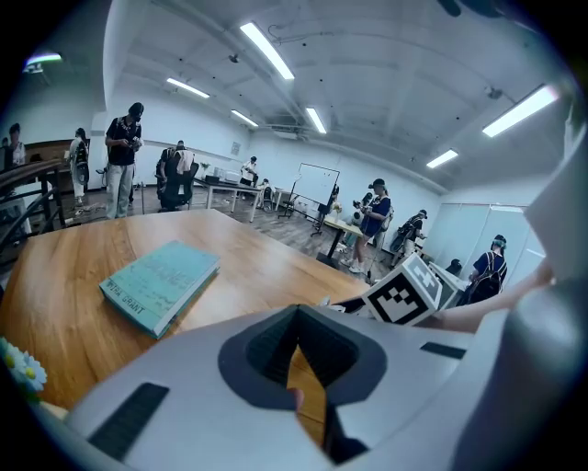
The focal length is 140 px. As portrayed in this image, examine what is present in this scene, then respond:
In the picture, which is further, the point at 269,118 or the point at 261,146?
the point at 261,146

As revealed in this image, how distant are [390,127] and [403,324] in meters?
4.955

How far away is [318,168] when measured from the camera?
3.312 metres

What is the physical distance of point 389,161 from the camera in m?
3.439

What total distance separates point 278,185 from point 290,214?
63.91 inches

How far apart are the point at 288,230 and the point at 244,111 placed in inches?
194.14

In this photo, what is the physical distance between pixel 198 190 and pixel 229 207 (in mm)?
2257

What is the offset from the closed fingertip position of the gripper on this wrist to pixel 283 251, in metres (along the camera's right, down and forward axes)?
(-0.051, 0.016, 0.481)

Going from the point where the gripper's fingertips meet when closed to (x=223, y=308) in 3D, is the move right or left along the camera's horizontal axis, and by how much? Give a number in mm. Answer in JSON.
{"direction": "left", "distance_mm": 155}

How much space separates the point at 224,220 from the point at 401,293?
787 mm

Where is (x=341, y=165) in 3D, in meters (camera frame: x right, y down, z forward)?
(1.656, -2.435, 4.340)

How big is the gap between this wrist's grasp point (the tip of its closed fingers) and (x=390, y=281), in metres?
0.103

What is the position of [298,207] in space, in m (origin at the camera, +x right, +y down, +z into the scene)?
(0.179, -1.053, 5.108)

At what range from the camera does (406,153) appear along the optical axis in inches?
115.09

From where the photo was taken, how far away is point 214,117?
3.866m

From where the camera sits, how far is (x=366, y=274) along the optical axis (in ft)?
7.778

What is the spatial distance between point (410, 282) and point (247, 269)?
1.286ft

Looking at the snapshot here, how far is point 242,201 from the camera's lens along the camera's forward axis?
4707 millimetres

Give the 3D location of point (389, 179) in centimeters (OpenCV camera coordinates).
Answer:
(310.2, -180.7, 378.9)

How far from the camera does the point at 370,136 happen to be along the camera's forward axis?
3.573 metres

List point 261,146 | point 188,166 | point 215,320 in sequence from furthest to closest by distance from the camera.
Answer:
1. point 261,146
2. point 188,166
3. point 215,320

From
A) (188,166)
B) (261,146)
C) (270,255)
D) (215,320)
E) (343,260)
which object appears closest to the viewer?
(215,320)

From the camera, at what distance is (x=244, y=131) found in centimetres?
534.4

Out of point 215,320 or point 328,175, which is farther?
point 328,175

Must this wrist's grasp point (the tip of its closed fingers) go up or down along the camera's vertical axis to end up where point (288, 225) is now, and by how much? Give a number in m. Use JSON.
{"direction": "up", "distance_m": 0.309}

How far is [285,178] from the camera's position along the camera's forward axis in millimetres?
5285

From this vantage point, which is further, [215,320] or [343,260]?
[343,260]
